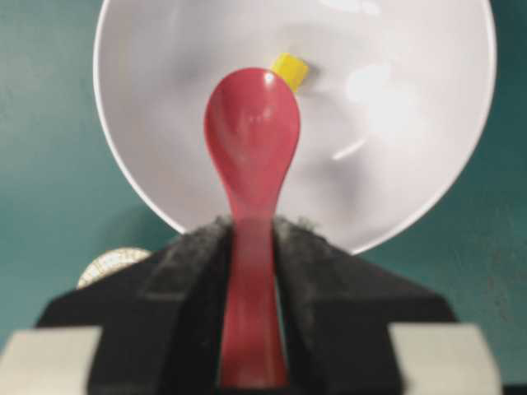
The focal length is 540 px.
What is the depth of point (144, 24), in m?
0.218
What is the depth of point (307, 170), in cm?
23.8
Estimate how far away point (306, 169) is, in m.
0.239
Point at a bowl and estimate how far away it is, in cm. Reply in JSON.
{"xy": [395, 123], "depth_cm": 23.1}
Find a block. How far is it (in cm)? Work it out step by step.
Pixel: (290, 69)
Edges: (279, 56), (303, 81)
Span in pixels = sqrt((303 - 279)**2 + (81 - 56)**2) = 35 px
Actual span ~ 1.5 cm
Depth = focal length * actual span / span in pixels = 540 * 1.5 / 35 = 23.1 cm
